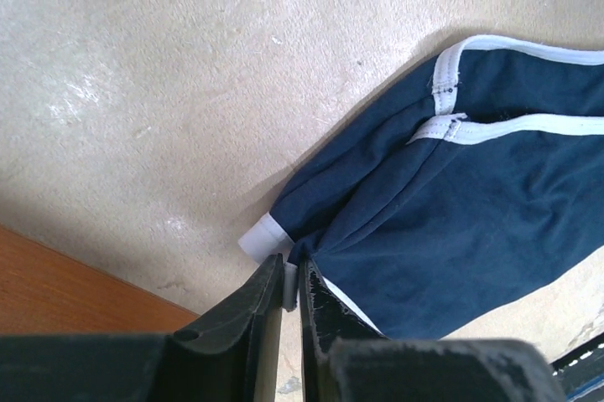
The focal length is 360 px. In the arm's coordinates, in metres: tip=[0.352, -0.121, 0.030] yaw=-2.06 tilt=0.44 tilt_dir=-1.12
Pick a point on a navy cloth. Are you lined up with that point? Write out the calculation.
Navy cloth: at (439, 224)
Where the gripper would land: (291, 262)
Offset right in the picture: about 0.071 m
Offset up in the picture: about 0.004 m
Picture right, in the arm's axes = (cos(yaw), sin(yaw)) = (cos(-2.06), sin(-2.06)) = (-0.470, -0.883)
Picture up, in the arm's axes = (-sin(yaw), cos(yaw)) = (0.883, -0.470)
Move = offset right * picture right + offset up * picture up = 0.071 * (-0.470, -0.883) + 0.004 * (0.883, -0.470) = (-0.030, -0.065) m
Target = tip + move = (0.352, -0.121) + (-0.030, -0.065) = (0.322, -0.186) m
Distance to move = sqrt((-0.030)^2 + (-0.065)^2) = 0.072 m
Lined up (within 0.02 m)? 0.072 >= 0.02, so no
